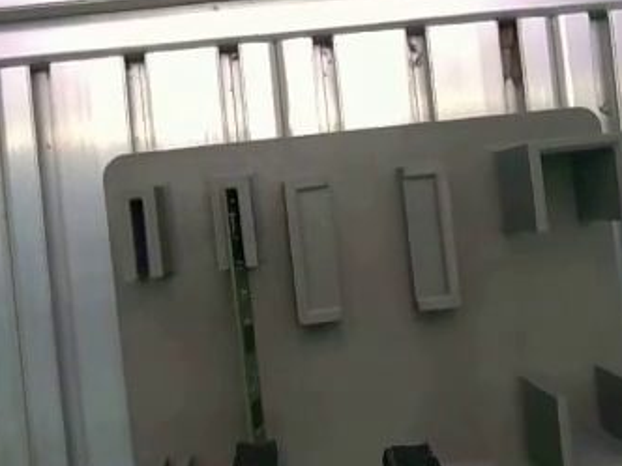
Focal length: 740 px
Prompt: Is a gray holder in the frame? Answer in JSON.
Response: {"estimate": true}

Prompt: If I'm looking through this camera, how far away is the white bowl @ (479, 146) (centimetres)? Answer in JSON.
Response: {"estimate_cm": null}

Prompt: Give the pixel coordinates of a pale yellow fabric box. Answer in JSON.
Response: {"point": null}

